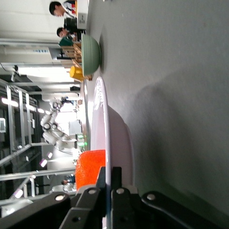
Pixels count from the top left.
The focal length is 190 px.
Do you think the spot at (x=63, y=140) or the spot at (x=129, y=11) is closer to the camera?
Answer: the spot at (x=129, y=11)
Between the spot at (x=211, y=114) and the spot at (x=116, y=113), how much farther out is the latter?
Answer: around 72 millimeters
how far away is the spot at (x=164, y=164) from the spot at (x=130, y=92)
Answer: around 137 millimeters
